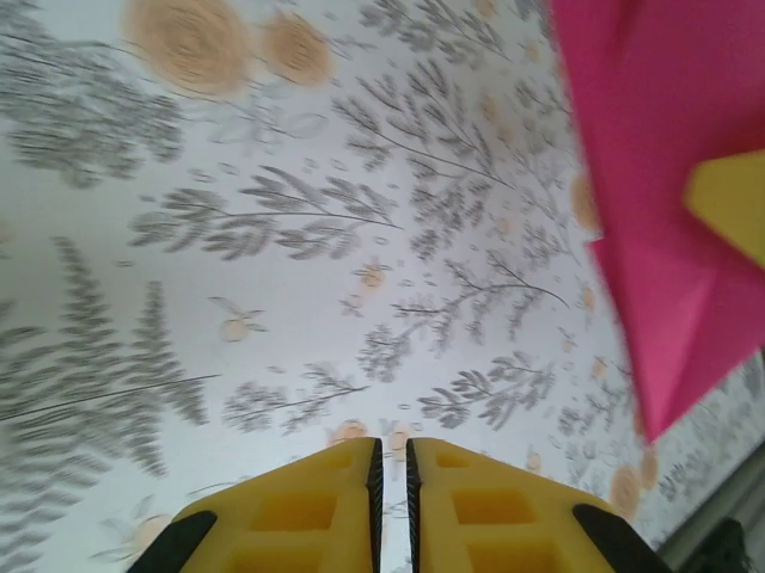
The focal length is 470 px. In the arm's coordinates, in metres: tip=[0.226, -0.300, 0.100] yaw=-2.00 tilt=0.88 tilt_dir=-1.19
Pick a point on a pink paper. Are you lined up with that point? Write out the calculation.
Pink paper: pixel (667, 74)
Going straight down, the gripper lands at: (234, 415)
Offset right in the image ≈ 0.096 m
Offset up in the image ≈ 0.108 m
Image right, in the arm's axes = (cos(yaw), sin(yaw)) = (cos(-2.00), sin(-2.00)) = (-0.416, -0.909)
Image up, in the arm's axes = (-sin(yaw), cos(yaw)) = (0.909, -0.416)
Move = offset right × image right + offset up × image up = 0.096 × (-0.416, -0.909) + 0.108 × (0.909, -0.416) = (0.058, -0.132) m
Goal = tip + move = (0.226, -0.300) + (0.058, -0.132) = (0.284, -0.432) m
Distance to move = √(0.058² + (-0.132)²) = 0.144 m
Lined up (within 0.02 m)? 0.144 ≥ 0.02, so no
